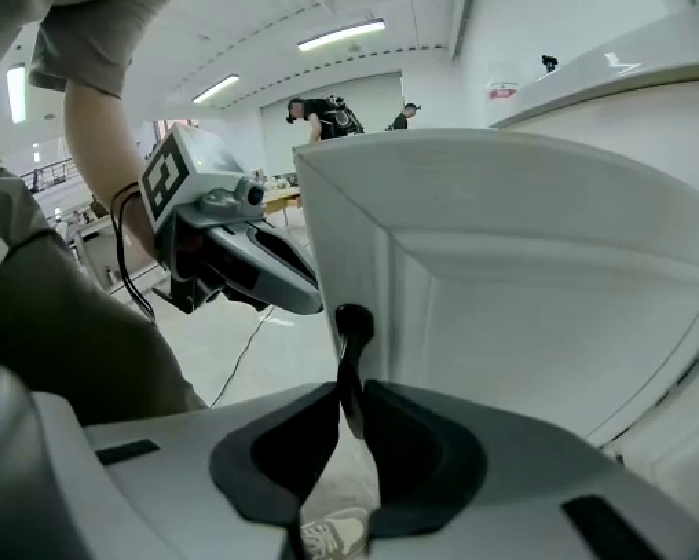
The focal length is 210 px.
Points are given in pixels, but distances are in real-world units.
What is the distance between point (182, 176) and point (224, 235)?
0.215ft

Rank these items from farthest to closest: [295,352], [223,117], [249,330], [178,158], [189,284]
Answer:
[223,117]
[249,330]
[295,352]
[189,284]
[178,158]

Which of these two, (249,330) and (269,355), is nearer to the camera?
(269,355)

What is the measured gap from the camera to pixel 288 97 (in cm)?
375.6

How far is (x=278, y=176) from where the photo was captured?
483.2 centimetres

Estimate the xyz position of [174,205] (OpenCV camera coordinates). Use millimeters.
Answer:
(-150, -64, 140)

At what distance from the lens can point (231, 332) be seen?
1.06m

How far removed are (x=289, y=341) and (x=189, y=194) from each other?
35.99 inches

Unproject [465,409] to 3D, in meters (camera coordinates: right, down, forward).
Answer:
(0.044, 0.048, 0.065)

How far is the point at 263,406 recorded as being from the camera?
7.2 centimetres

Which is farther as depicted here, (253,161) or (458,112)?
(253,161)

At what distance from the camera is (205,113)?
12.284 ft

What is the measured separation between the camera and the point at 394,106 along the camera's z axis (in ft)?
11.10

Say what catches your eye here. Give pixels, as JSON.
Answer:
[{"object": "black handle", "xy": [352, 328]}]

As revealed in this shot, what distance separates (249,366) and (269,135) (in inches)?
215.76

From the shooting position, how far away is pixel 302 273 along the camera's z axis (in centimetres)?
17.8

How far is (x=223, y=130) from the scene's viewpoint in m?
4.37

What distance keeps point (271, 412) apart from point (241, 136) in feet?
21.16
